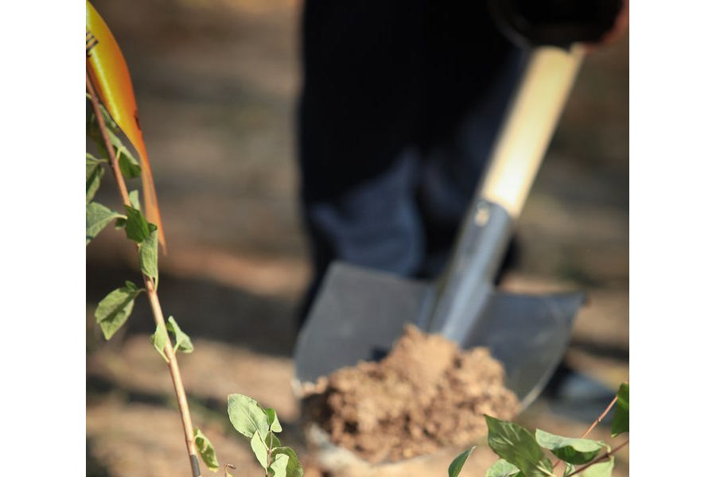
How far back from the lens is the wooden shovel handle?
Options: 1048 millimetres | 1988 millimetres
1048 millimetres
Less than 500 millimetres between the lens and the shovel?
Options: Yes | No
No
2000 millimetres: is the pile of dirt farther than that from the camera?
Options: No | Yes
No
From where this photo was taken, how far away is the point at column 332, row 44?
Options: 1111 millimetres | 2400 millimetres
1111 millimetres
is the point at column 368, row 235 behind the shovel blade seen at column 399, row 303 depth-wise
Options: Yes | No
Yes
